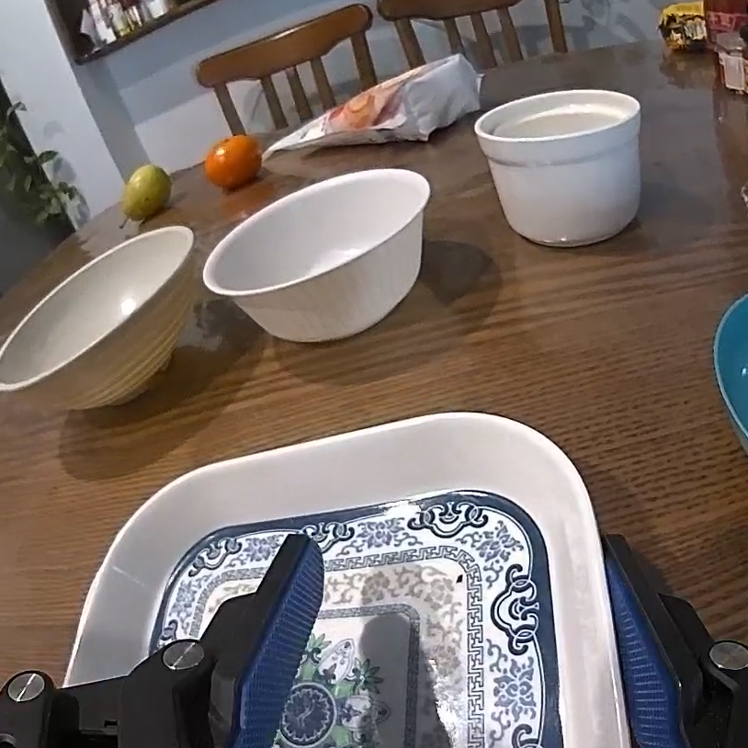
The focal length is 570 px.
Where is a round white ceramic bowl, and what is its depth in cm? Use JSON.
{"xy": [353, 224], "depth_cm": 29.4}
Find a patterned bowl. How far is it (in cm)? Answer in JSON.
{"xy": [92, 345], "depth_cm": 20.6}
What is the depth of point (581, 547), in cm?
10.7
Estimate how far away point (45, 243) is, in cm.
121.0
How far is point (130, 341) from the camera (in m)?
0.224
